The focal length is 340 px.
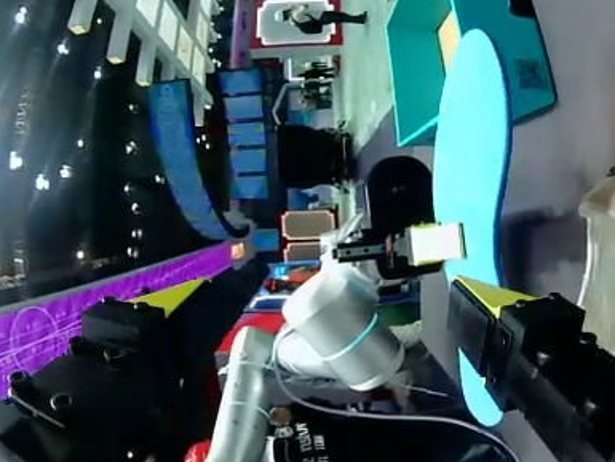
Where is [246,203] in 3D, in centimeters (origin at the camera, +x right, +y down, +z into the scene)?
(-152.7, -65.8, 843.2)

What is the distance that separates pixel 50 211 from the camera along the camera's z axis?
4976 millimetres

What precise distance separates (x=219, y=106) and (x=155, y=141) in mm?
1834

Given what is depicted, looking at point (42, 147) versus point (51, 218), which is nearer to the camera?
point (42, 147)

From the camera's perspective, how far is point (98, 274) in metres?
6.447

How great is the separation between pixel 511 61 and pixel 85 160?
7.275 m

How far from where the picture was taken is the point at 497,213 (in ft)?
0.519

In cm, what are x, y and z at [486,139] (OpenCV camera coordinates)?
(9.8, -4.7, 16.2)

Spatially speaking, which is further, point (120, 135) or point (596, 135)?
point (120, 135)

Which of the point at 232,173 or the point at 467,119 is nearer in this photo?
the point at 467,119

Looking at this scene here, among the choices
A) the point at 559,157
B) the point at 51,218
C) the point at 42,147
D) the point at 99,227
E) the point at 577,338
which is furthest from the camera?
the point at 99,227

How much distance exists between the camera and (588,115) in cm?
28.1

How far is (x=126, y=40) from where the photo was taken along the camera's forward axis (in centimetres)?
581.9

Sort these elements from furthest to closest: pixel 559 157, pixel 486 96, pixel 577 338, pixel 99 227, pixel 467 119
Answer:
pixel 99 227, pixel 559 157, pixel 467 119, pixel 486 96, pixel 577 338

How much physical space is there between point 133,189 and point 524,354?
27.806 ft

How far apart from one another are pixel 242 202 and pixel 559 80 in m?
8.330

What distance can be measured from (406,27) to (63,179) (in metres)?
6.695

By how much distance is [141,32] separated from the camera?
620.1 centimetres

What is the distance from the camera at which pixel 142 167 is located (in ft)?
24.795

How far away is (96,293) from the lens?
20.439 feet

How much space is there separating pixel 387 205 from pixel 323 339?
0.771 ft

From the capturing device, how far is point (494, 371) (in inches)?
3.21

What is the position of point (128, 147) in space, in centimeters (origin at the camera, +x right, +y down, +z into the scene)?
(-420.3, -173.3, 695.3)
